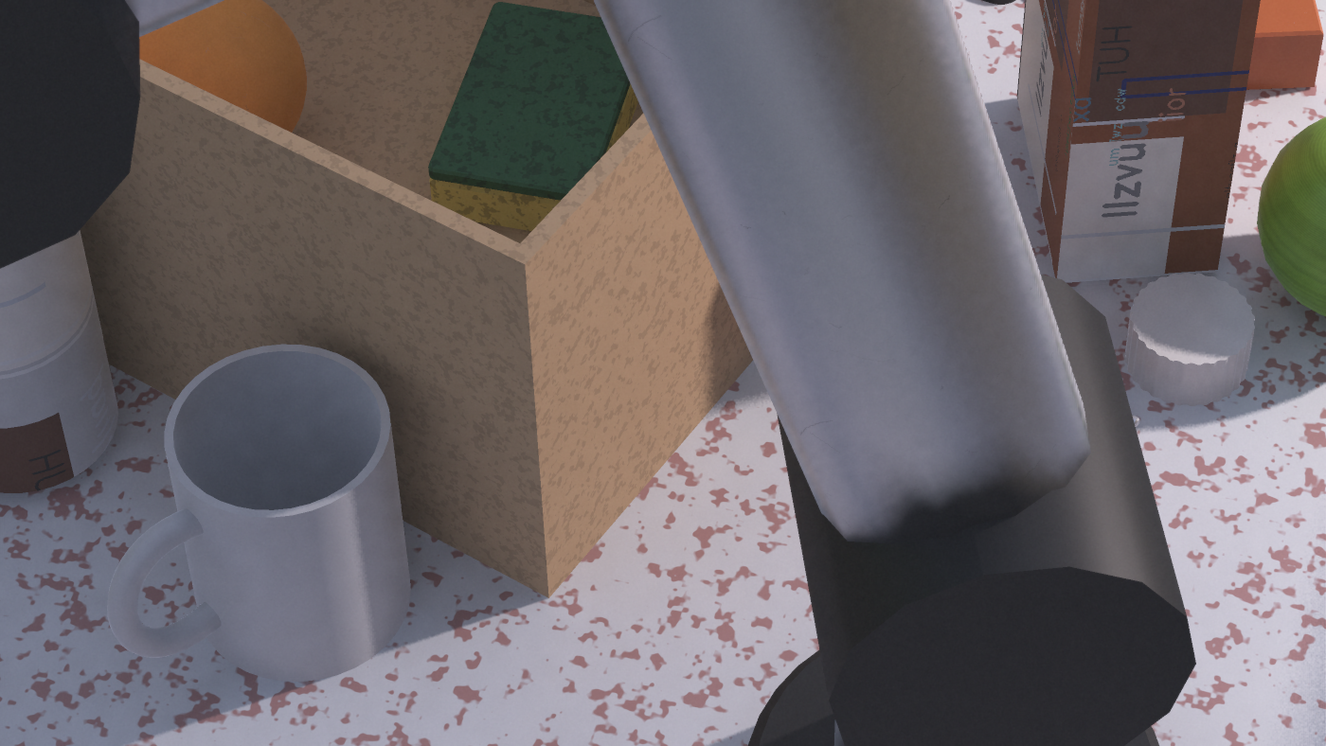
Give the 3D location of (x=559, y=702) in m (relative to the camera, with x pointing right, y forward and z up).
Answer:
(-0.035, 1.130, -0.111)

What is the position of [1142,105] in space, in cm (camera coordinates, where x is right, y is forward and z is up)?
(16.9, 118.3, 9.5)

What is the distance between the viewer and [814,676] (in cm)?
109.2

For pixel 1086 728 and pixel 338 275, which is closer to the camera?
pixel 1086 728

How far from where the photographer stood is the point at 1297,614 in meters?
1.149

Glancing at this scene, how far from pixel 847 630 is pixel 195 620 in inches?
11.53

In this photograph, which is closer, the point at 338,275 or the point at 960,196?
the point at 960,196

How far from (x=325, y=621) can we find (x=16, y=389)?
13.7 cm

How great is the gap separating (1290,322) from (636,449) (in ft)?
0.835

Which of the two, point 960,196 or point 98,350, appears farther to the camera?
point 98,350

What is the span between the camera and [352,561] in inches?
43.35

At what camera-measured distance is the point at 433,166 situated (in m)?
1.256

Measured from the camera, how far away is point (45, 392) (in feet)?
3.784

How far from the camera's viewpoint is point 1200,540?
1171mm

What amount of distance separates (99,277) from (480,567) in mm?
173

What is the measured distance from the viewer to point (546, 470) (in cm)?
111.1

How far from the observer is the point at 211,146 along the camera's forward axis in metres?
1.091
